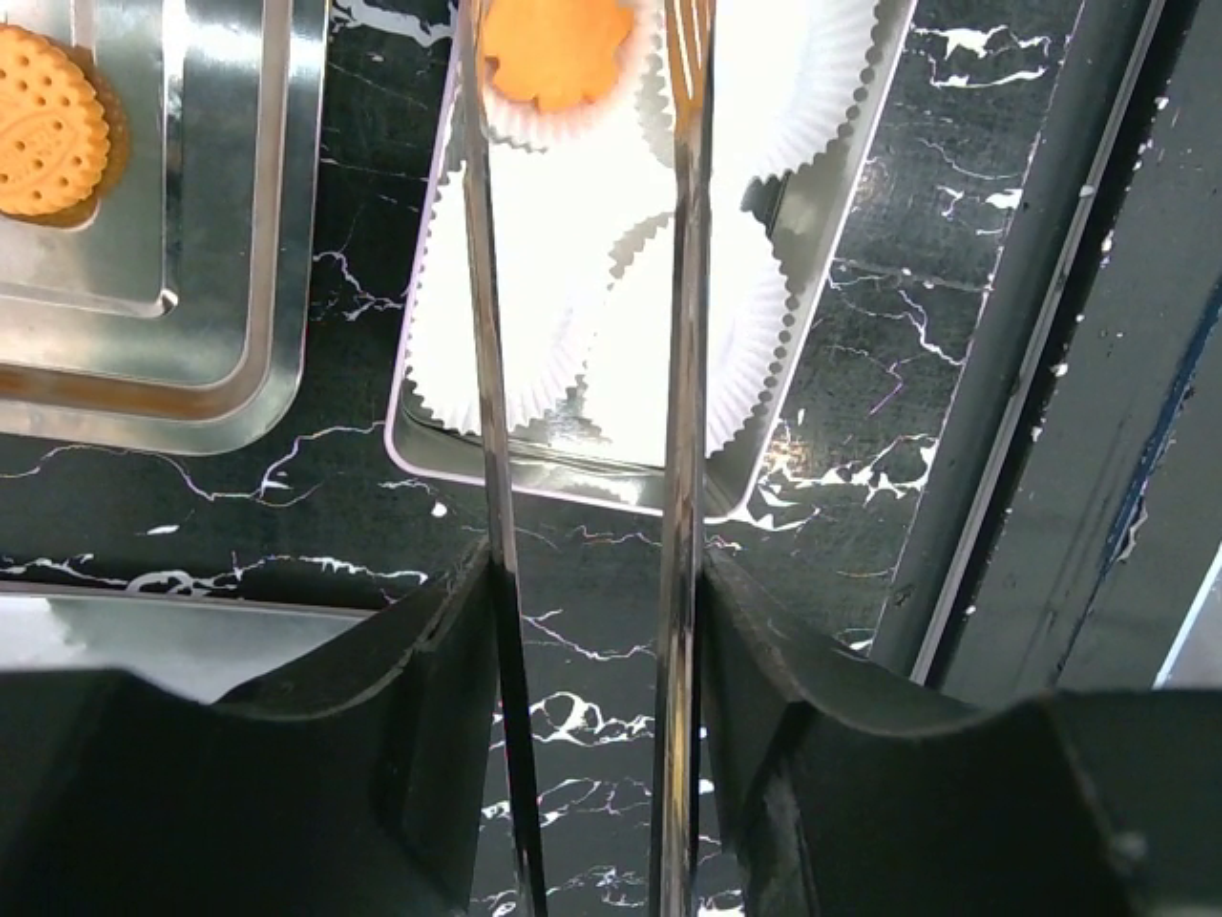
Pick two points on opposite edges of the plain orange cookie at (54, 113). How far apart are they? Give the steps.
True size ≈ 4.3 cm
Edge pixels: (54, 46), (54, 213)
Size in pixels = 213 - 46 = 167 px
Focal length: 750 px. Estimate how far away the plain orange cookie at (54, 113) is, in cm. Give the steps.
Distance from the camera = focal length * true size / size in pixels = 750 * 4.3 / 167 = 19.3 cm
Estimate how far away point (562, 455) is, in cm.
24.6
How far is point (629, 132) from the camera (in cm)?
22.2
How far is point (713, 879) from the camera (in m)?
0.375
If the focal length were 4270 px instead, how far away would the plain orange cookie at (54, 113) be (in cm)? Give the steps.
Distance from the camera = focal length * true size / size in pixels = 4270 * 4.3 / 167 = 109.9 cm
